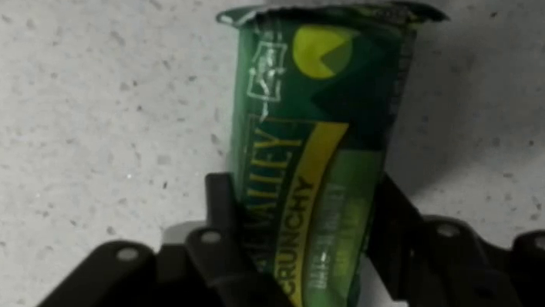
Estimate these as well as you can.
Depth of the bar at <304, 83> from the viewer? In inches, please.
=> 5.3 inches
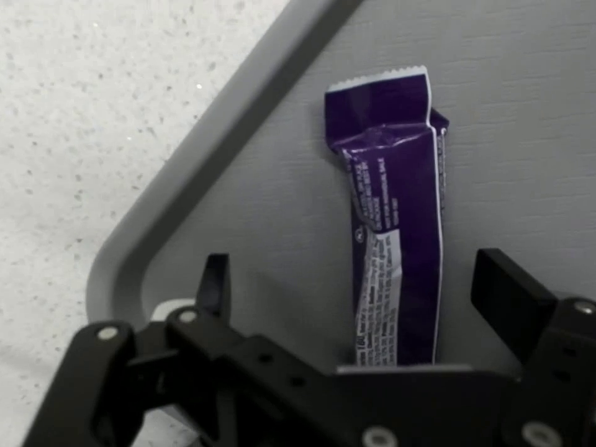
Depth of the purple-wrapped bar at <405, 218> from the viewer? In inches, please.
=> 6.2 inches
